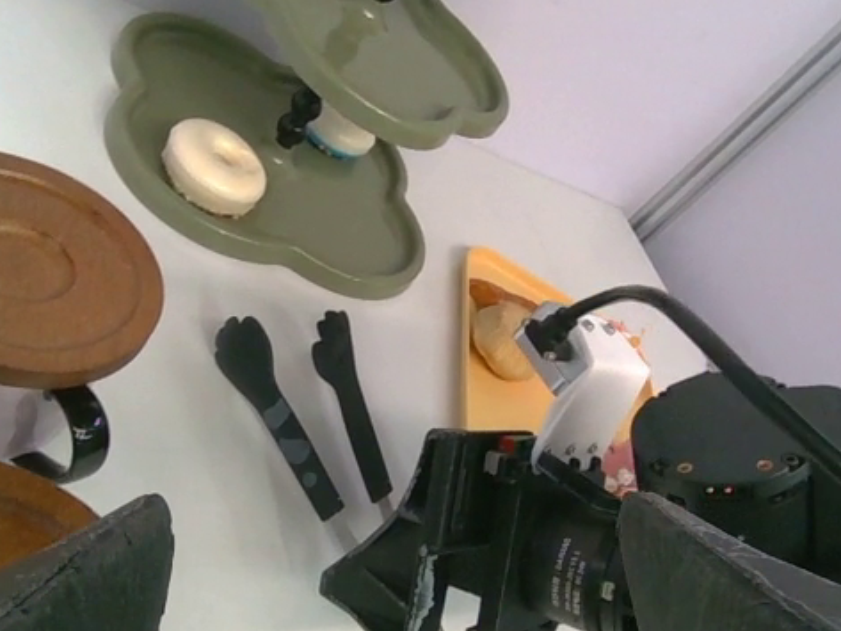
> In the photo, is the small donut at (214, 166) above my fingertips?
yes
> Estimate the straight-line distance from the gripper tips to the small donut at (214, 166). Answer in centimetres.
40.8
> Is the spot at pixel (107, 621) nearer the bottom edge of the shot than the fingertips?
yes
